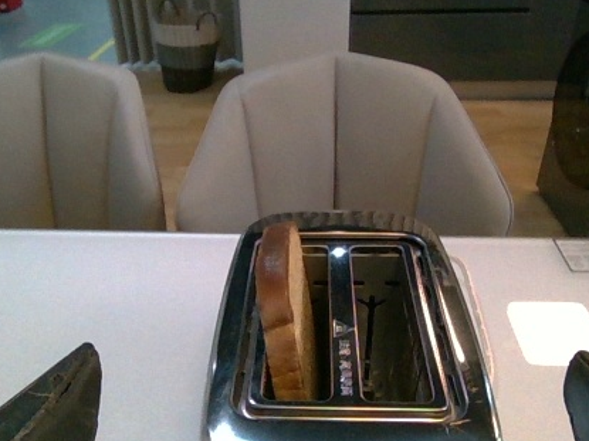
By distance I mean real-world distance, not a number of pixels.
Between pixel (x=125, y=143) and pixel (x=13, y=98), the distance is 23.2 centimetres.
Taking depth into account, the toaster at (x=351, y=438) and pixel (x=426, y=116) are 69.6 centimetres apart.
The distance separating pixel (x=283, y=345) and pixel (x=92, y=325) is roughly 38.6 centimetres.
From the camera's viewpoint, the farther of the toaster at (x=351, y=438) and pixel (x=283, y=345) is pixel (x=283, y=345).
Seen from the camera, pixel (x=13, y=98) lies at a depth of 96.0 centimetres.
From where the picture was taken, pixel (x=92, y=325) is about 62.6 centimetres away.
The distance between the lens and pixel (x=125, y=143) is 90.7 centimetres.
